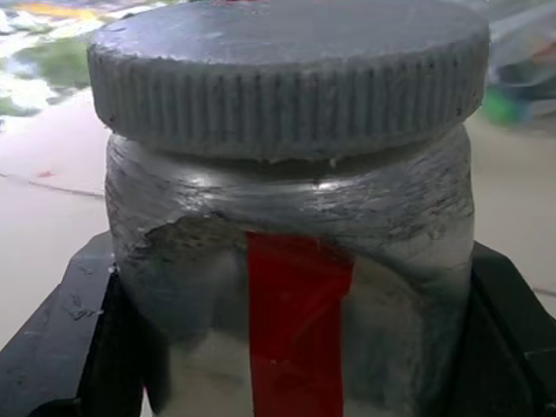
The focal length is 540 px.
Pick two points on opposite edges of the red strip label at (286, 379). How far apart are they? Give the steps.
Real size: about 1.1 cm
Edges: (252, 379), (340, 379)
Size in the image = 340 - 252 = 88 px
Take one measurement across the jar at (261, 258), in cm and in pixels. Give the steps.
Real size: about 4.4 cm
Edges: (117, 258), (469, 258)
Size in the image = 469 - 117 = 352 px
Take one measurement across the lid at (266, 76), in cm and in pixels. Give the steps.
Real size: about 4.4 cm
Edges: (92, 82), (485, 70)
Size in the image = sqrt((485 - 92)^2 + (82 - 70)^2) = 393 px
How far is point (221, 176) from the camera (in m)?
0.059
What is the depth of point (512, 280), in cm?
7.2
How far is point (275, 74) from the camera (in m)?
0.054
